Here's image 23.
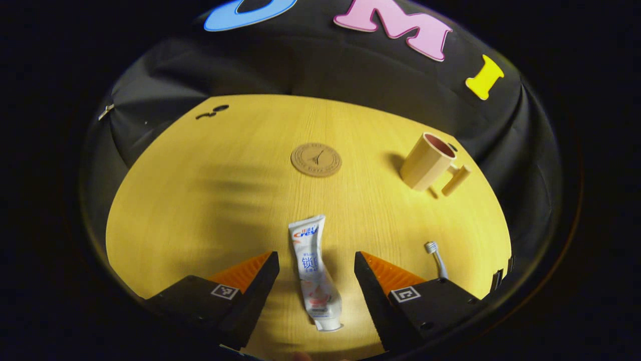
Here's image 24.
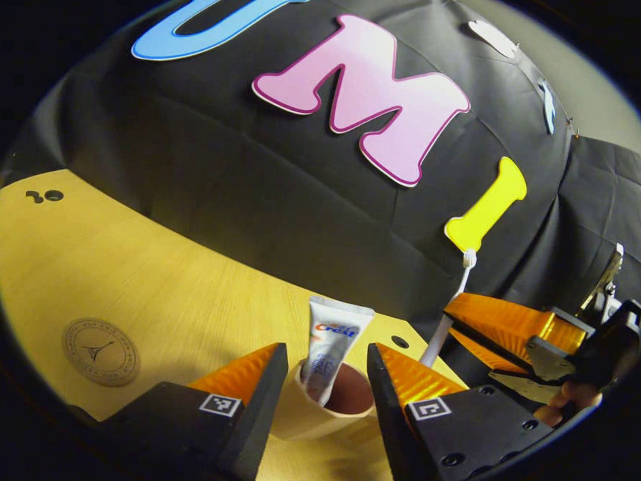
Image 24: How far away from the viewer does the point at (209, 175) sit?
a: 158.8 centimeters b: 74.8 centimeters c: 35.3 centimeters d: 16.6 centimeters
c
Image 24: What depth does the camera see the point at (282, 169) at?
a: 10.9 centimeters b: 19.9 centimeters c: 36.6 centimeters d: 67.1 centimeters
c
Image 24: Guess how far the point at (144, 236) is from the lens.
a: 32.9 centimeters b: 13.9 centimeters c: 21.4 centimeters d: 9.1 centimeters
a
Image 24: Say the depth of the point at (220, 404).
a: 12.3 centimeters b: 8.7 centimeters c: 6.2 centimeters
c
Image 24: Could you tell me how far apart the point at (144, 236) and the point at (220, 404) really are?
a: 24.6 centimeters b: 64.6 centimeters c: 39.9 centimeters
c
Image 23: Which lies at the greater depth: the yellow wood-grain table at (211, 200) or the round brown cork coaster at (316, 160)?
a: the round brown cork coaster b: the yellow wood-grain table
a
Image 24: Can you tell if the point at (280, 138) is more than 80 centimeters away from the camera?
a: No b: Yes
a
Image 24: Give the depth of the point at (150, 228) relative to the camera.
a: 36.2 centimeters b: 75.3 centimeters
a
